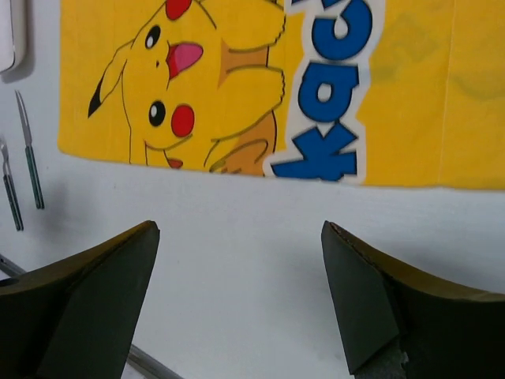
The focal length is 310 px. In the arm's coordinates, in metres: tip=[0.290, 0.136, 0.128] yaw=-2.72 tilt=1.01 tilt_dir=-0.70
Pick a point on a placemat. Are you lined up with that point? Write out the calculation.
Placemat: pixel (237, 79)
Where the gripper would land if it went straight down: (328, 213)
Offset right in the image ≈ -0.087 m
Offset up in the image ≈ 0.121 m
Image right, in the arm's axes = (cos(yaw), sin(yaw)) = (cos(-2.72), sin(-2.72)) = (-0.912, -0.409)
Image up, in the arm's axes = (-sin(yaw), cos(yaw)) = (0.409, -0.912)
Move = offset right * image right + offset up * image up = -0.087 * (-0.912, -0.409) + 0.121 * (0.409, -0.912) = (0.129, -0.075) m
Target = tip + move = (0.290, 0.136) + (0.129, -0.075) = (0.419, 0.061) m
Length of the move = sqrt(0.129^2 + (-0.075)^2) = 0.149 m
Lined up (within 0.02 m)? 0.149 >= 0.02, so no
